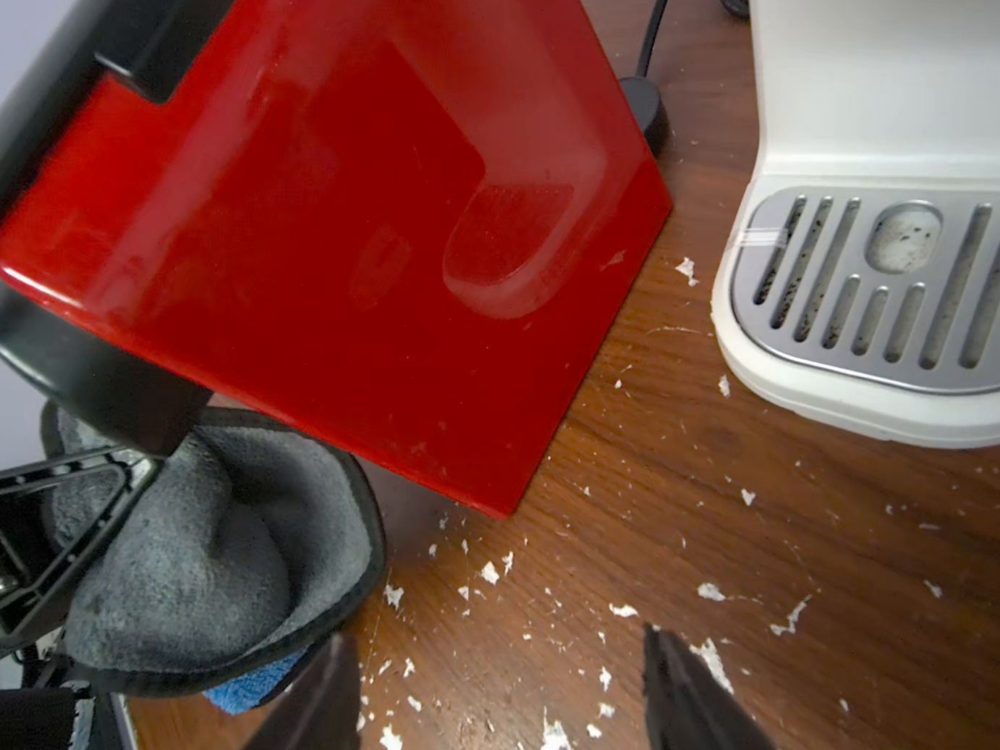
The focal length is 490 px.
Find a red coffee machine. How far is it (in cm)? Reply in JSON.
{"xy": [306, 190], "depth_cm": 13.9}
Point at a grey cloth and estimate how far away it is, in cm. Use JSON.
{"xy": [239, 552], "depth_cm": 21.1}
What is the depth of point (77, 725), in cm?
36.1
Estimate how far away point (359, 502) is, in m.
0.229
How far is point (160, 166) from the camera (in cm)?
11.9
